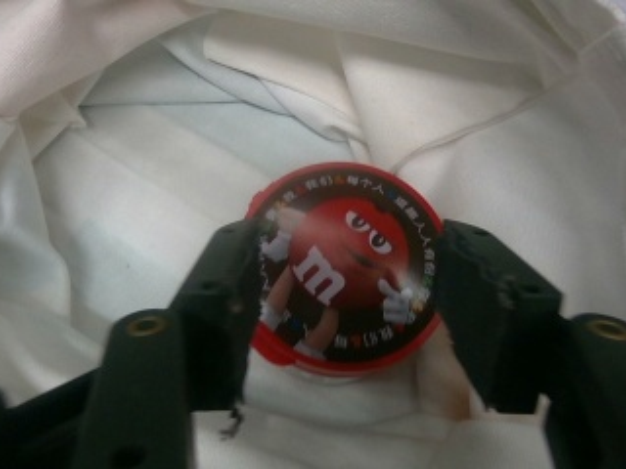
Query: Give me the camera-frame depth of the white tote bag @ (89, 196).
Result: The camera is 20.5 cm from the white tote bag @ (89, 196).
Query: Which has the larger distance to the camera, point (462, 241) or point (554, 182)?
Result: Point (554, 182) is farther.
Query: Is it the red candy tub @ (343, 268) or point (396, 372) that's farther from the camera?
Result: Point (396, 372), it's more distant.
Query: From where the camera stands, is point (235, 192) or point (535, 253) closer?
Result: Point (535, 253), by the look of it.
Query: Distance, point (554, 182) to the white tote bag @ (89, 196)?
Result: Around 20.2 cm.
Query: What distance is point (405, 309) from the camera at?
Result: The depth is 12.8 cm.
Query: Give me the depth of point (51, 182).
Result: 20.6 cm.
